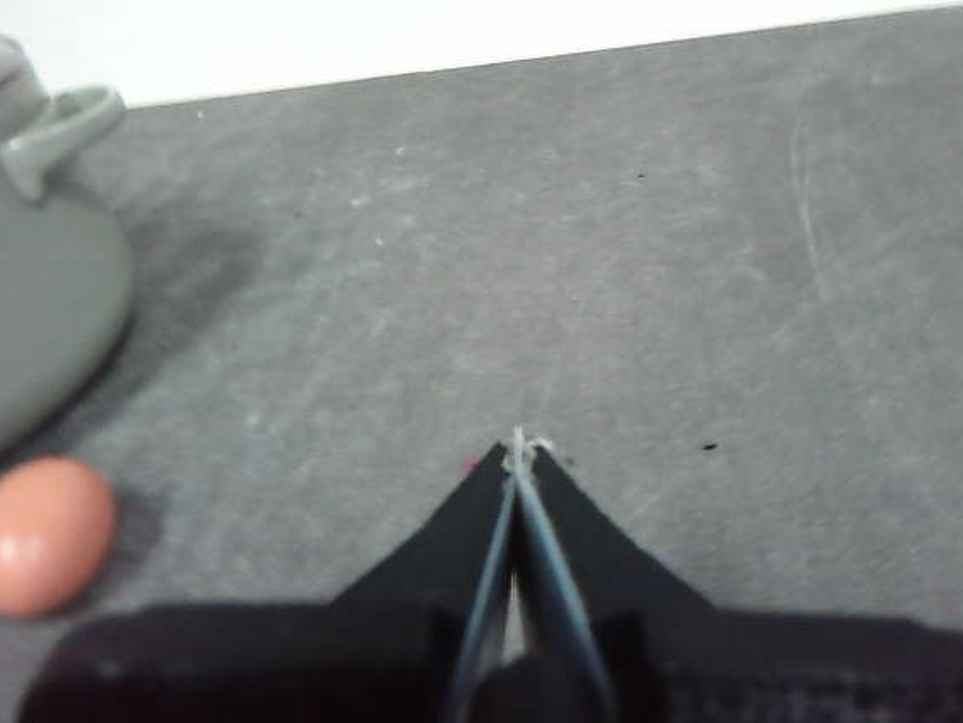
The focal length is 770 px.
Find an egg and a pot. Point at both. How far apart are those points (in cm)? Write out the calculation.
Egg: at (41, 536), depth ≈ 25.0 cm
Pot: at (24, 297), depth ≈ 30.8 cm
Difference in the image plane ≈ 8.9 cm
Depth difference = 30.8 - 25.0 = 5.8 cm
Total distance = sqrt(difference in the image plane^2 + depth difference^2) = sqrt(8.9^2 + 5.8^2) = 10.6 cm
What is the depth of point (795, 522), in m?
0.25
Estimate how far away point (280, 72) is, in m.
0.73
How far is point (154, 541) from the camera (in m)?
0.28
